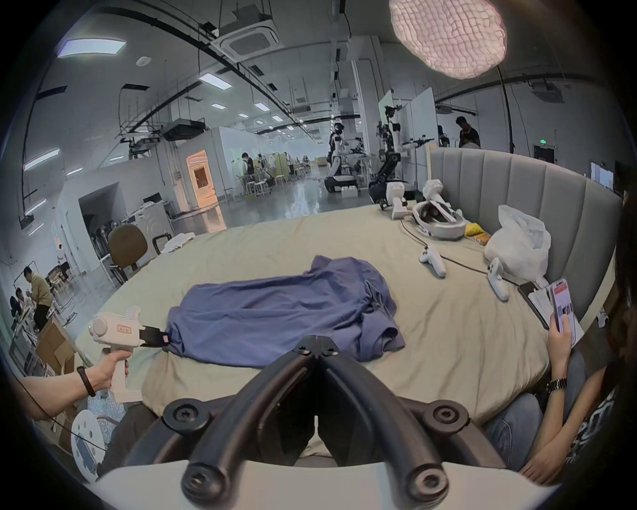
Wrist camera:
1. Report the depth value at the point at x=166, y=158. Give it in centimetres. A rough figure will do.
about 502 cm
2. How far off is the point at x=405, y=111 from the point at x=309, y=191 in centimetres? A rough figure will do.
about 311 cm
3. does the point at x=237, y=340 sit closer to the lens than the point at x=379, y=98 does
yep
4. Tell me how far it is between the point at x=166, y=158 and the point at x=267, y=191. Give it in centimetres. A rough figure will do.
about 450 cm
